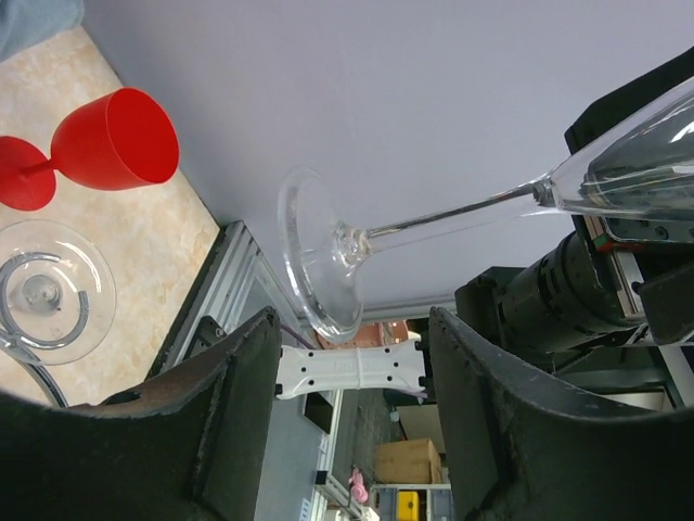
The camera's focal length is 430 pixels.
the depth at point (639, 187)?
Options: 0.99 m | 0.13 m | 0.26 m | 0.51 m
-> 0.13 m
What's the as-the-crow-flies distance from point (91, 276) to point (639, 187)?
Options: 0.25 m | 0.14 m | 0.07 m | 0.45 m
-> 0.25 m
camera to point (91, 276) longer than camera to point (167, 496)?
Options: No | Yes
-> Yes
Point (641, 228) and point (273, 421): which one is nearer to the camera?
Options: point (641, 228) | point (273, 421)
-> point (641, 228)
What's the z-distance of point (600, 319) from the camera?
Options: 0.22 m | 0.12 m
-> 0.22 m
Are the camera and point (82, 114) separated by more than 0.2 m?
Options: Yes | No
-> Yes
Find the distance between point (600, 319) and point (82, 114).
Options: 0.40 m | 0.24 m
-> 0.40 m
